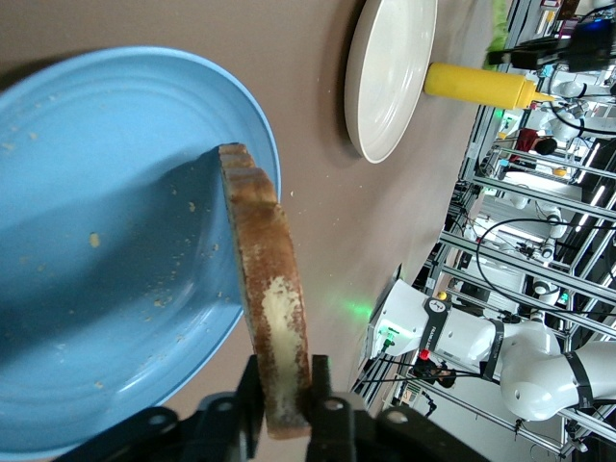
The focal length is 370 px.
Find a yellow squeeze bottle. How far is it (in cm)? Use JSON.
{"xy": [493, 89], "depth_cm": 49.4}
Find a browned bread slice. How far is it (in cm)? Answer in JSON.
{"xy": [270, 286], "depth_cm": 11.9}
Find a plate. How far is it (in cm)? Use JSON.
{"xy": [120, 293], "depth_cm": 19.5}
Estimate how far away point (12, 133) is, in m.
0.127
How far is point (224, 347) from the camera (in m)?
0.317
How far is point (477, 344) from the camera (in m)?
0.791
